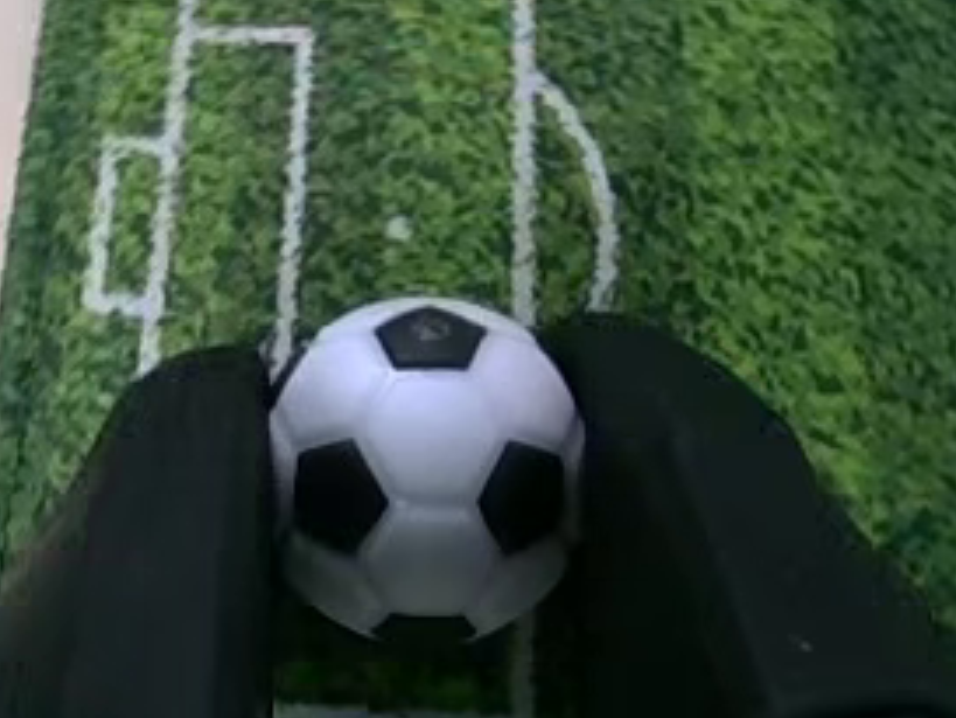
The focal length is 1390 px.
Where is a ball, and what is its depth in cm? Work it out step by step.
Pixel: (428, 467)
Edge pixels: (427, 299), (427, 618)
Size in pixels = 618 − 299 = 319 px
Physical size ≈ 1.9 cm
Distance = focal length × physical size ÷ size in pixels = 1390 × 1.9 ÷ 319 = 8.3 cm
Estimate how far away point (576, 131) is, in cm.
10.8
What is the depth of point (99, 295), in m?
0.105
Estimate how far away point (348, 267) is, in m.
0.105
